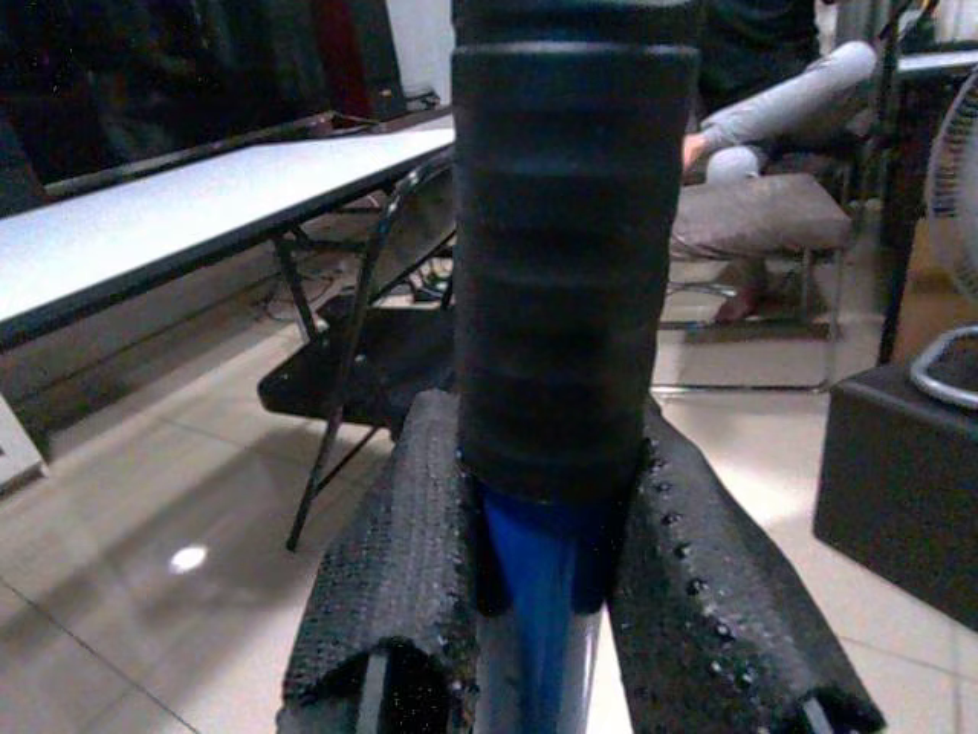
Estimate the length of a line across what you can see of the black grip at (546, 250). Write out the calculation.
Physical size ≈ 2.2 cm
Edges: (457, 250), (667, 250)
Apparent size = 667 - 457 = 210 px
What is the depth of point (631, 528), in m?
0.071
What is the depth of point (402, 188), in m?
0.760
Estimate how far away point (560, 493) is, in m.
0.068
